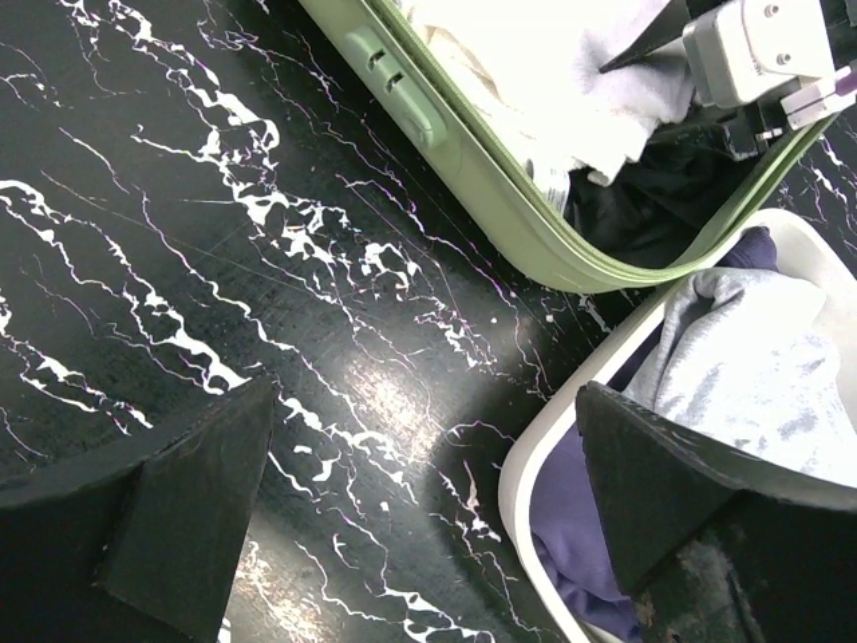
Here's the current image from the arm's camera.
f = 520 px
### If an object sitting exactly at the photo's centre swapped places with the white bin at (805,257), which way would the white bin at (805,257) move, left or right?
left

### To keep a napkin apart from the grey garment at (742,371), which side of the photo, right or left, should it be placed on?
left

